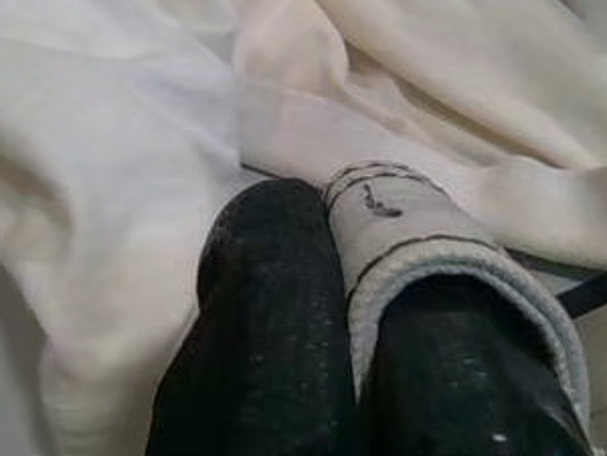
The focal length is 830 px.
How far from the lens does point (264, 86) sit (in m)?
0.271

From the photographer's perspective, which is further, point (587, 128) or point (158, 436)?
point (587, 128)

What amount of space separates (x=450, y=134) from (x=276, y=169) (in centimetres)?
5.9

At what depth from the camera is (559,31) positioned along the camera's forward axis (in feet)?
0.890

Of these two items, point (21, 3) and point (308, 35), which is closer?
point (21, 3)

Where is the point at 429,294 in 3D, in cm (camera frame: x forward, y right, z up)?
(6.9, 1.0, -0.6)

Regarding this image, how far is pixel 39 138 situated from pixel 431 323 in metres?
0.141

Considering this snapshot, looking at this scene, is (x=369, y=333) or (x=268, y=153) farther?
(x=268, y=153)

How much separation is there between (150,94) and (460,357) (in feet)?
0.548

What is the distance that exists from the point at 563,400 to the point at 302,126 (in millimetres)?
208

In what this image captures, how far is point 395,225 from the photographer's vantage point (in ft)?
0.242

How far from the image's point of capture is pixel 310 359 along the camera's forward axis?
0.201ft

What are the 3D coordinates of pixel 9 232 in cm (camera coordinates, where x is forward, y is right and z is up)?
(19.2, -7.1, -0.1)

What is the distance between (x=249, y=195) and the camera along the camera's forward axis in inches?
3.26

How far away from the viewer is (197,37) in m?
0.247

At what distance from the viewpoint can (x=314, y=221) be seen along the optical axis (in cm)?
7.7

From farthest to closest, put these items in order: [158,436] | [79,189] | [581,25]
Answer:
[581,25] > [79,189] > [158,436]

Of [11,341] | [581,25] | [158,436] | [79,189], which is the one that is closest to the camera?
[158,436]

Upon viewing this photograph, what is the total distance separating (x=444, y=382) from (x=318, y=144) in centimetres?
20.5

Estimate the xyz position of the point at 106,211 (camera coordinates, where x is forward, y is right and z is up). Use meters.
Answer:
(0.176, -0.043, 0.003)

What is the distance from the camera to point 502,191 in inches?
9.90

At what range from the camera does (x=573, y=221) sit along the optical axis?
0.795ft

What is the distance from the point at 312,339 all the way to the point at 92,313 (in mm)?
116
